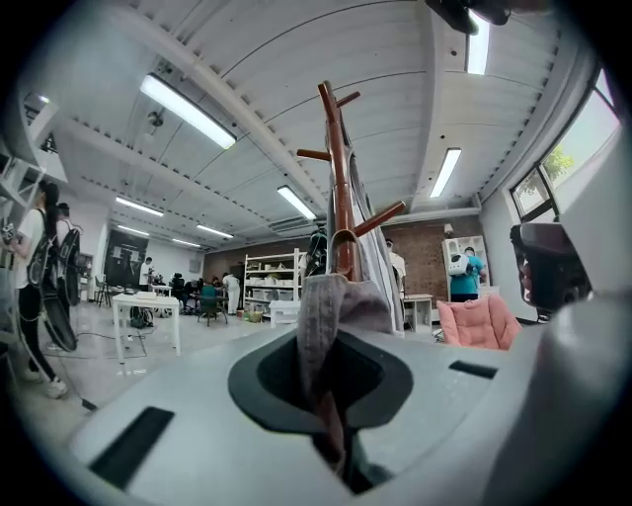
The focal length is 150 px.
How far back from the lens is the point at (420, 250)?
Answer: About 3.113 m from the camera.
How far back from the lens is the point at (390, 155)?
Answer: About 1.846 m from the camera.
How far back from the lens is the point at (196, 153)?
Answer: About 1.592 m from the camera.
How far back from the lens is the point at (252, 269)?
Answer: About 4.315 m from the camera.
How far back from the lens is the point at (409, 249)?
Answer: About 3.225 m from the camera.
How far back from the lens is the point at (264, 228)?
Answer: About 4.487 m from the camera.
